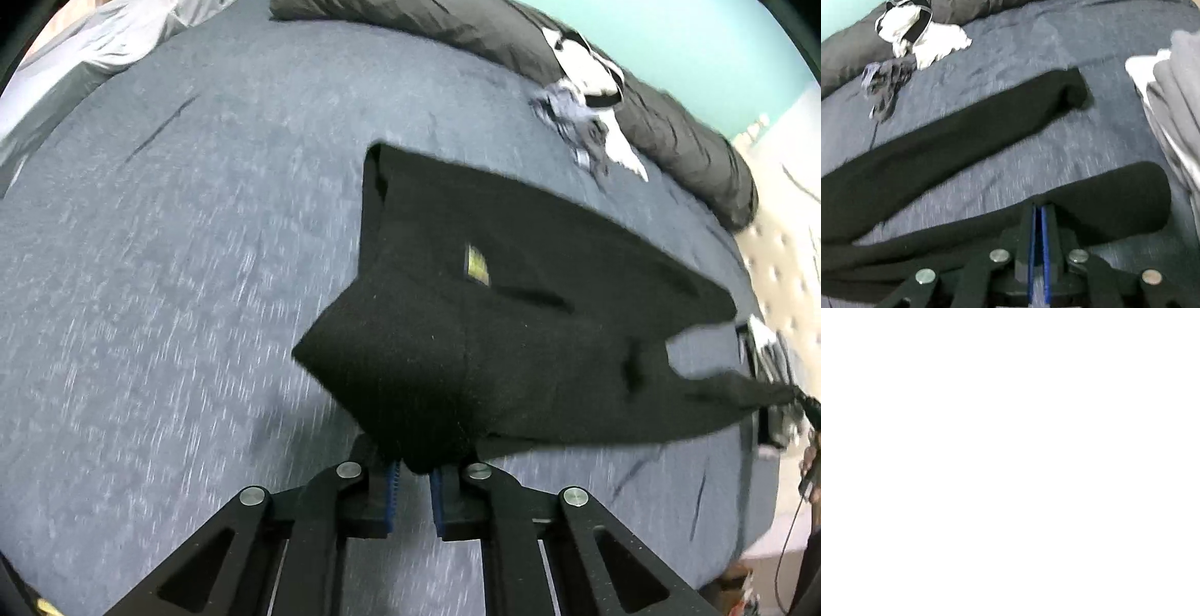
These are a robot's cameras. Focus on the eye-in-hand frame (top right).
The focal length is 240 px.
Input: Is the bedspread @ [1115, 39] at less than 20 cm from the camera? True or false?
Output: False.
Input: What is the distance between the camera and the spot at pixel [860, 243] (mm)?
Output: 381 mm.
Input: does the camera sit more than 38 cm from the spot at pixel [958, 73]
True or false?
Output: True.
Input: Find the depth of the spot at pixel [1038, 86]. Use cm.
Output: 39.1 cm.
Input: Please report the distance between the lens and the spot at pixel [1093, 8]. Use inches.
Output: 22.0 in.
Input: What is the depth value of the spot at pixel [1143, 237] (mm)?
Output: 243 mm.
